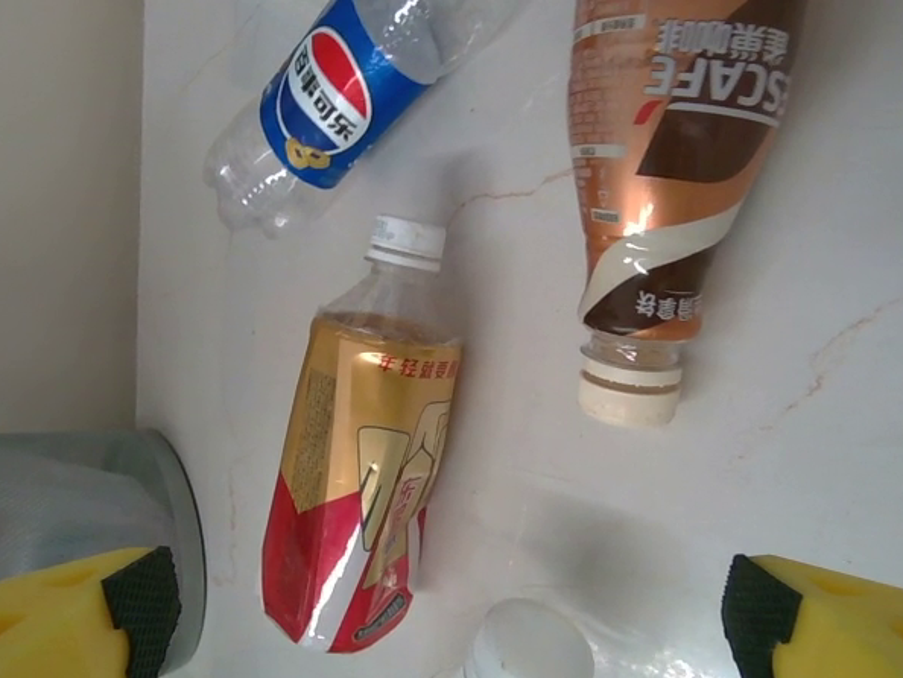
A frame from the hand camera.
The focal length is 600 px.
Input: Which sideways nudge to the gold-and-red bottle at (361, 487) is the risky one with the brown bottle at (674, 151) nearby, left or right from the camera's view?
Output: right
Input: After mirroring the image horizontally, which of the two has the smaller x coordinate, the brown bottle at (674, 151) or the gold-and-red bottle at (361, 487)?
Output: the brown bottle
Input: Is the claim 'the brown bottle at (674, 151) is nearer the camera than the gold-and-red bottle at (361, 487)' false?
Output: no
